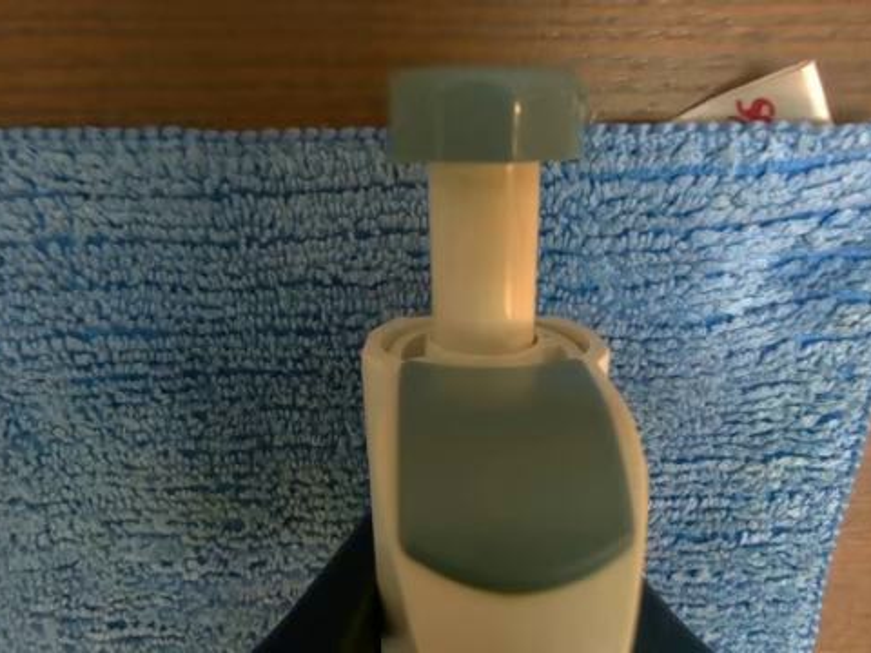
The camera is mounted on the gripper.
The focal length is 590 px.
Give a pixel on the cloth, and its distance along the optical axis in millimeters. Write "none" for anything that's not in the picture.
(129, 363), 98 millimetres

